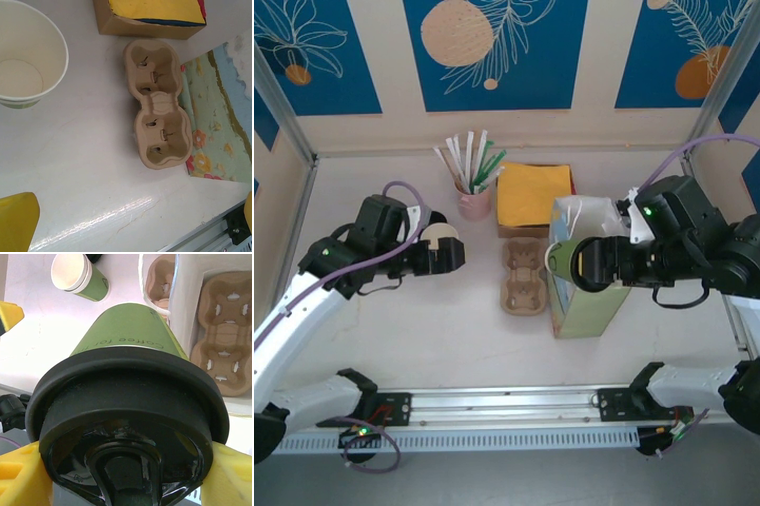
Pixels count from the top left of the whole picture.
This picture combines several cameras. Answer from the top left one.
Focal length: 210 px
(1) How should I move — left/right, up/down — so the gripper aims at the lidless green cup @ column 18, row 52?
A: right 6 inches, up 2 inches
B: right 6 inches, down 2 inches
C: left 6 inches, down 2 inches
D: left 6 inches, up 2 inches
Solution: D
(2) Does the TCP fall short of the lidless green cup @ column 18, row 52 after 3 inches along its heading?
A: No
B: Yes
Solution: B
